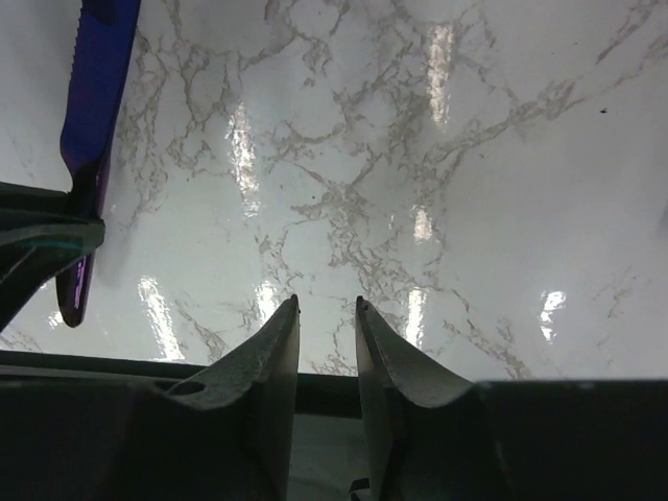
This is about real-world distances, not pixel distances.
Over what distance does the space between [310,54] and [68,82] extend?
4.02 inches

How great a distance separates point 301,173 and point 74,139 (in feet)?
0.279

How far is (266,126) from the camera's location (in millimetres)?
168

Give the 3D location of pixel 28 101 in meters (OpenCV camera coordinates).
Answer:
(-0.131, -0.064, 0.174)

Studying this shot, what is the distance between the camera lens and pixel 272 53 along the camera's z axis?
0.501 feet

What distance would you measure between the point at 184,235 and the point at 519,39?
16.6 centimetres

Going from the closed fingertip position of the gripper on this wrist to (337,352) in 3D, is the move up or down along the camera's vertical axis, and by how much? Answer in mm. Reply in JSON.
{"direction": "down", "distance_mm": 38}

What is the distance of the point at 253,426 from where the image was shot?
2.44 inches

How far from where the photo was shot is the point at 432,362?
0.090 metres

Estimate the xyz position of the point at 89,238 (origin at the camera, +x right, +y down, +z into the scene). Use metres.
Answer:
(-0.094, -0.005, 0.157)

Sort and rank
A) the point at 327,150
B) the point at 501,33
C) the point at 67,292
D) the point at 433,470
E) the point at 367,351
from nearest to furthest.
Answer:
the point at 433,470, the point at 367,351, the point at 501,33, the point at 327,150, the point at 67,292

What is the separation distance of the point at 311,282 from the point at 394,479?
0.478ft

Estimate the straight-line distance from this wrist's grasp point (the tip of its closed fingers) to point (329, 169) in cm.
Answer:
6.2

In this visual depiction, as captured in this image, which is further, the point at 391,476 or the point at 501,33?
the point at 501,33

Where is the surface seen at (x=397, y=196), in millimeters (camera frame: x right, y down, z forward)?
(28, -24, 179)

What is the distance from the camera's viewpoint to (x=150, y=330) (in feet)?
0.801

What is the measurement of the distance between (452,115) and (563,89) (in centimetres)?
4.0

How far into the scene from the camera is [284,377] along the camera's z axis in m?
0.099

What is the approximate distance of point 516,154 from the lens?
163mm

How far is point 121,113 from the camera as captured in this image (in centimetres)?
17.3

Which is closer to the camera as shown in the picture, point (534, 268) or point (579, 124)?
point (579, 124)

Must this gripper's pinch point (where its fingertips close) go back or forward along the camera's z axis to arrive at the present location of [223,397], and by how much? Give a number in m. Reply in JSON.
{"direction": "back", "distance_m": 0.083}

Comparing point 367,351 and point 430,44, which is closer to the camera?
point 367,351

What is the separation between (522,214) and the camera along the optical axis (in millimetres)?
177

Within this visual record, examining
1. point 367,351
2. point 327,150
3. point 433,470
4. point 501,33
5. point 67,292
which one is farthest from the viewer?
point 67,292

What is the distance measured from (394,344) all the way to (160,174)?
14.0cm

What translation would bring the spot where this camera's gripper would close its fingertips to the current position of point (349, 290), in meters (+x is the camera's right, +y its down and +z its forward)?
(0.011, -0.001, 0.062)
